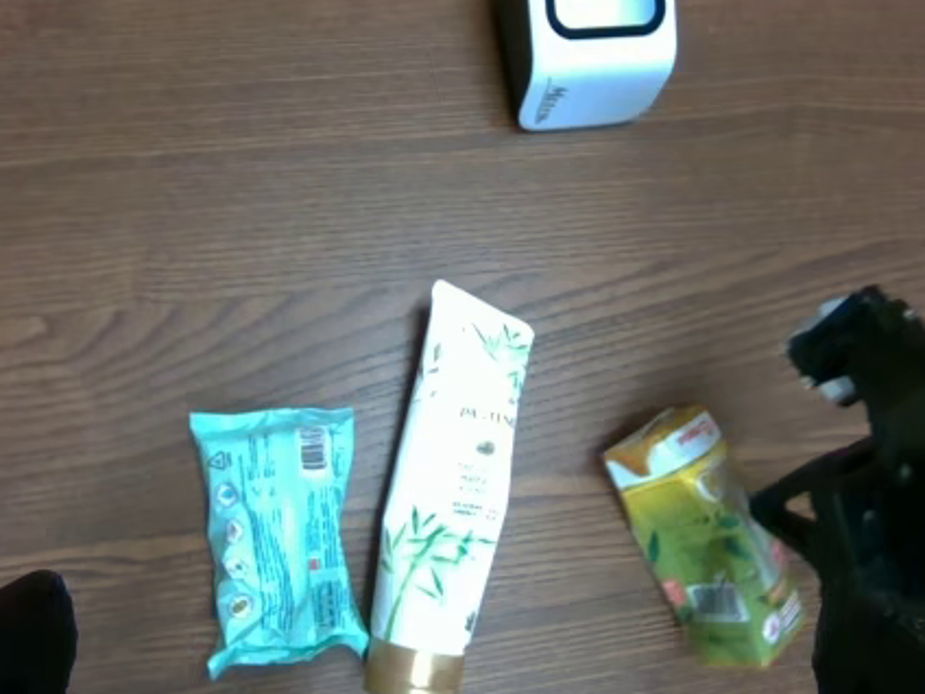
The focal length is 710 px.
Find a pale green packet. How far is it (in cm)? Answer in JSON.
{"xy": [278, 455], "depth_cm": 36.5}
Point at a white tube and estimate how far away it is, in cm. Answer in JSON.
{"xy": [446, 503], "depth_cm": 36.4}
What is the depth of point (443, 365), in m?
0.38
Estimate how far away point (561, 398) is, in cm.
42.0
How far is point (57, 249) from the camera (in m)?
0.39
